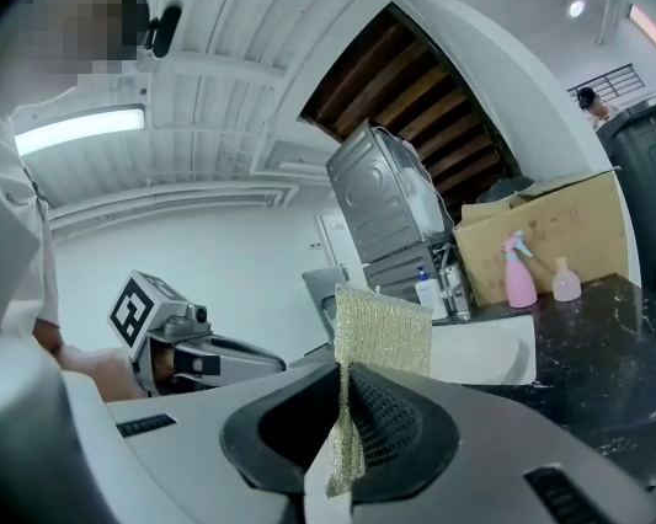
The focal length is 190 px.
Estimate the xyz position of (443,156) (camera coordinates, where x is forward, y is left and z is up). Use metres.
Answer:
(1.762, -1.311, 1.249)

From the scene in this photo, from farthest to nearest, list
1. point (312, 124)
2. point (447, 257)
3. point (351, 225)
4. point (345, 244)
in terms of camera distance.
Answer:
point (345, 244)
point (312, 124)
point (351, 225)
point (447, 257)

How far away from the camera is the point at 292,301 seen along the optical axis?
2360 millimetres

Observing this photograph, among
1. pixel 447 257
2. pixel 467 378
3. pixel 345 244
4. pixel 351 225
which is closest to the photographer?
pixel 467 378

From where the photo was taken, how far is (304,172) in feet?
7.64

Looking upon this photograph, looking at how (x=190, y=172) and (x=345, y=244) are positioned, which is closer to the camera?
(x=190, y=172)

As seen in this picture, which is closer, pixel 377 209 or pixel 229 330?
pixel 377 209

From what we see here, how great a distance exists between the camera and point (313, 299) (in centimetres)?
234.0

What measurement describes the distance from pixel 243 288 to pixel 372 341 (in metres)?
2.26

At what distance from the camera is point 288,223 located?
2.73 m

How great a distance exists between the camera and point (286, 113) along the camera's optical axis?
56.68 inches

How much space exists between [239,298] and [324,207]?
6.597ft

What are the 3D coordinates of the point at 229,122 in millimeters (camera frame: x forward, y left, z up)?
(1528, 1005, 1378)

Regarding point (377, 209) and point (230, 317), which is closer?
point (377, 209)

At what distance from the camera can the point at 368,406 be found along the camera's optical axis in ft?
0.27

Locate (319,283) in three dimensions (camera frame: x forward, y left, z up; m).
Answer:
(2.476, 0.118, -0.287)

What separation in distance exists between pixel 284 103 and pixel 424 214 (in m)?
1.49

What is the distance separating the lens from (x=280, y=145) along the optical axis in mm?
1938

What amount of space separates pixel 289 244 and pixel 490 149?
279.8 centimetres

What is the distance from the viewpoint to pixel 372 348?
4.52 inches

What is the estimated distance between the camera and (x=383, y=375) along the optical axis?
8.5cm

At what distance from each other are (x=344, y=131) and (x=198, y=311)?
208.2 centimetres

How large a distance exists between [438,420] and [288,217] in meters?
2.88
